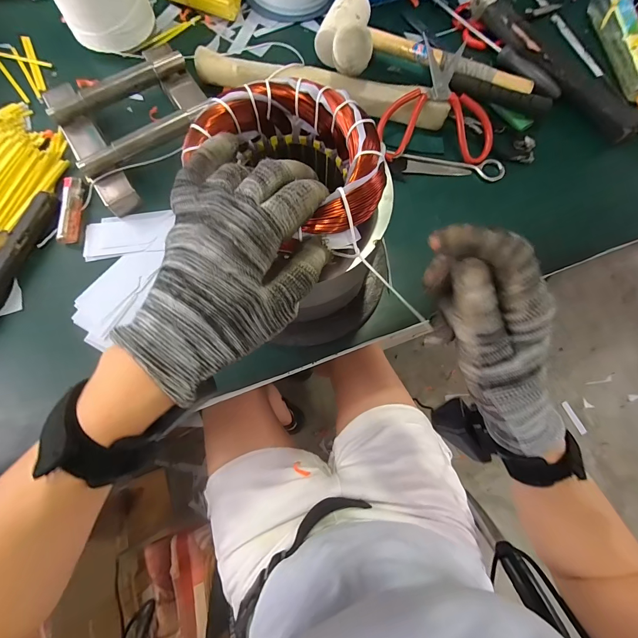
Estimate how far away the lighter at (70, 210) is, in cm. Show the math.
Edge pixels: (75, 177), (67, 244)
Physical span across the view ≈ 8.4 cm
Span in the image = √((75 − 67)² + (244 − 177)²) = 67 px
Focal length ≈ 330 px
Distance = focal length × physical span / span in the image = 330 × 8.4 / 67 = 41.4 cm
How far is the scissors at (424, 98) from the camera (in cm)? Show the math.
Edge pixels: (464, 43), (465, 162)
Physical span across the view ≈ 14.8 cm
Span in the image = √((465 − 464)² + (162 − 43)²) = 119 px
Distance = focal length × physical span / span in the image = 330 × 14.8 / 119 = 41.0 cm
